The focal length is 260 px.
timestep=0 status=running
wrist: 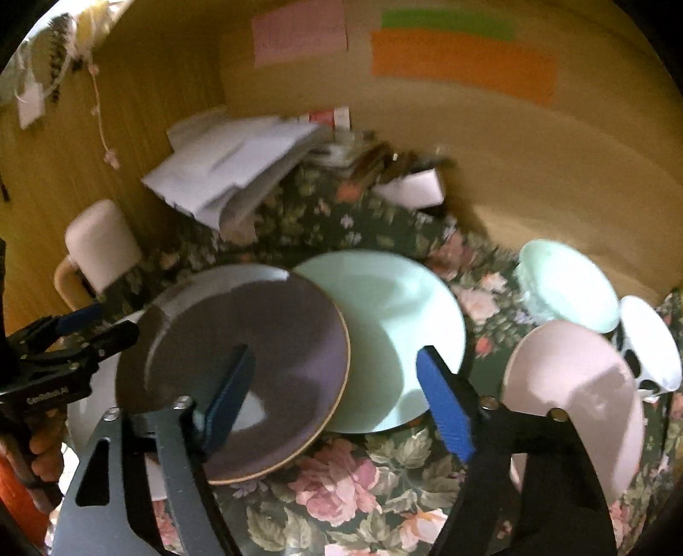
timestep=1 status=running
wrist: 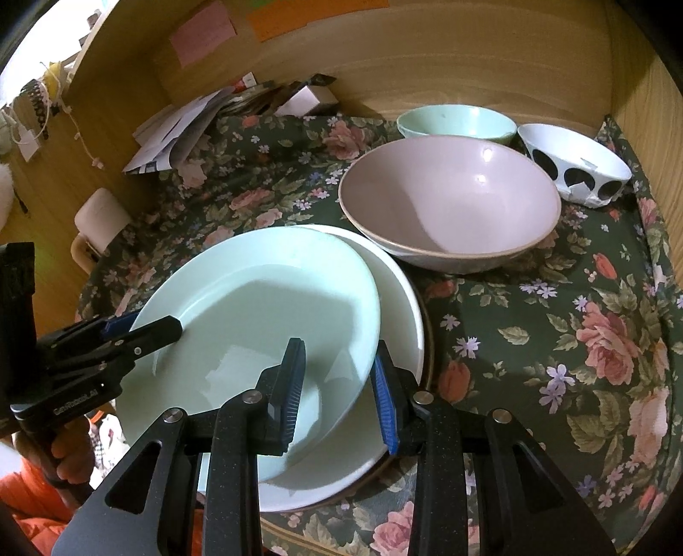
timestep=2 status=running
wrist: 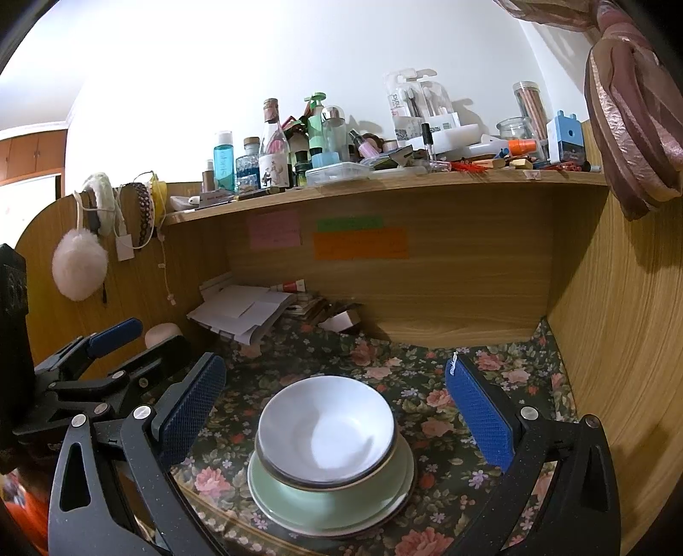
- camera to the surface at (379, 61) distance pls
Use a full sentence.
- The image puts the surface at (379, 61) at a depth of 413mm.
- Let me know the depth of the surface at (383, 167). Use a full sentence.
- In camera coordinates, the surface at (383, 167) has a depth of 301mm.
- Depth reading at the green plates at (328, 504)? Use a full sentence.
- From where the picture was taken, the green plates at (328, 504) are about 213mm away.
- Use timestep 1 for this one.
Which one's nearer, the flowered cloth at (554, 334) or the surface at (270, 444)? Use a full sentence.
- Between the surface at (270, 444) and the flowered cloth at (554, 334), the nearer to the camera turns out to be the surface at (270, 444).
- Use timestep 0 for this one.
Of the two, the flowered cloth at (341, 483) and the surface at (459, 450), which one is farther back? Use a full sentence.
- In terms of distance to the camera, between the flowered cloth at (341, 483) and the surface at (459, 450) the larger belongs to the flowered cloth at (341, 483).
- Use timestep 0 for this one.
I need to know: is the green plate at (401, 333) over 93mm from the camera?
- Yep
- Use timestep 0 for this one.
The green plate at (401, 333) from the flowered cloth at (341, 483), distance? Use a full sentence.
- The flowered cloth at (341, 483) lies at a distance from the green plate at (401, 333) of about 136mm.
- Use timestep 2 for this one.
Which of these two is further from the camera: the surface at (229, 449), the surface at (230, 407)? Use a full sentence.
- Between the surface at (229, 449) and the surface at (230, 407), the greater distance from the camera belongs to the surface at (230, 407).
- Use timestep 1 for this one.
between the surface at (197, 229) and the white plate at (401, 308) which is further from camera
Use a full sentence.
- Between the surface at (197, 229) and the white plate at (401, 308), the more distant from the lens is the surface at (197, 229).
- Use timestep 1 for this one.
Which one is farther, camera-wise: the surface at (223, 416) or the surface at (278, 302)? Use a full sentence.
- Of the surface at (223, 416) and the surface at (278, 302), the one with the larger depth is the surface at (278, 302).
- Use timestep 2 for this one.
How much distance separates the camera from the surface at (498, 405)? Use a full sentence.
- The distance between the lens and the surface at (498, 405) is 66mm.
